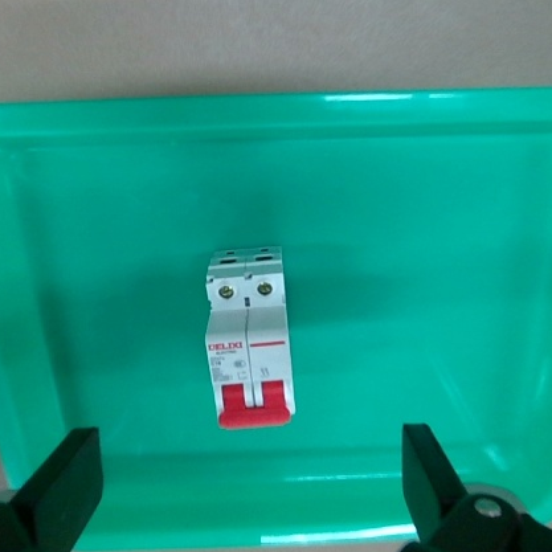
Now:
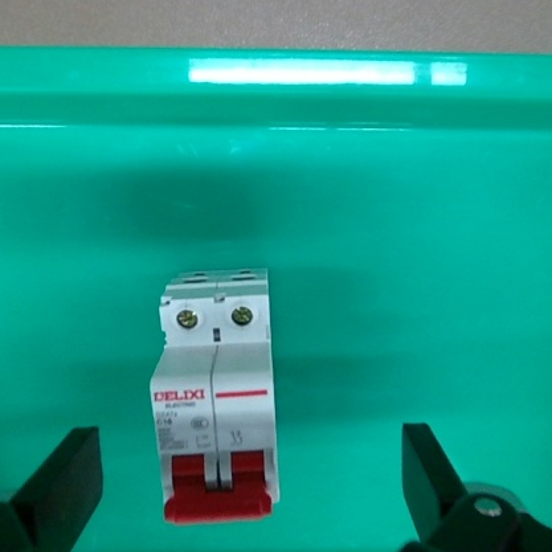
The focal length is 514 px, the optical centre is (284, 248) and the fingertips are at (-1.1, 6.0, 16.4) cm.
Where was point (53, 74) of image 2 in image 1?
[116, 119]
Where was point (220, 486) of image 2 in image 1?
[255, 404]
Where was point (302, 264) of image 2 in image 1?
[307, 241]
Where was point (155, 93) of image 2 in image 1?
[192, 129]
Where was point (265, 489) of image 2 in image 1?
[285, 405]
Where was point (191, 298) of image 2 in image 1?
[228, 277]
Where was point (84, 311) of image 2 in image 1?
[147, 282]
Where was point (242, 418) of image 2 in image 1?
[268, 359]
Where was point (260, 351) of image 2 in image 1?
[278, 312]
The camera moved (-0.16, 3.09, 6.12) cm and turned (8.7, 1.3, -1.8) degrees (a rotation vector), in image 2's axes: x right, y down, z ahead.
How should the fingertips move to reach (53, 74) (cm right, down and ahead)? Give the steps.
Same point in image 1: (116, 119)
Lens distortion: small
Without the rotation = (116, 119) rotated by (-8.7, -1.3, 1.8) degrees = (111, 194)
Disparity in y = 194 - 74 = 120 px
Pixels from centre = 194 - 248 = -54 px
Depth = (focal length · move down - pixels from centre · move ahead) / disparity = (514 · 3.09 - (-54) · 6.12) / 120 = (1588.26 - (-330.48)) / 120 = 1918.74 / 120 = 16.0 cm
Right of the camera = (x - centre x) · depth / focal length = (53 - 284) · 16.0 / 514 = -7.2 cm
Down from the camera = (y - centre y) · depth / focal length = (74 - 248) · 16.0 / 514 = -5.4 cm
Offset = (right, down, depth) - fingertips = (-7.2, -5.4, 16.0) - (-1.1, 6.0, 16.4) = (-6.1, -11.4, -0.4) cm
Between the fingers? no
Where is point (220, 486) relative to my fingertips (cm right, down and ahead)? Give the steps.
Same point in image 1: (255, 404)
Lens distortion: small
Without the rotation = (255, 404) rotated by (-8.7, -1.3, 1.8) degrees = (235, 493)
Disparity in x = 235 - 220 = 15 px
Pixels from centre = 235 - 284 = -49 px
Depth = (focal length · move right - pixels from centre · move ahead) / disparity = (514 · (-0.16) - (-49) · 6.12) / 15 = (-82.24 - (-299.88)) / 15 = 217.64 / 15 = 14.5 cm
Right of the camera = (x - centre x) · depth / focal length = (220 - 284) · 14.5 / 514 = -1.8 cm
Down from the camera = (y - centre y) · depth / focal length = (486 - 248) · 14.5 / 514 = 6.7 cm
Offset = (right, down, depth) - fingertips = (-1.8, 6.7, 14.5) - (-1.1, 6.0, 16.4) = (-0.7, 0.7, -1.9) cm
Between the fingers? yes
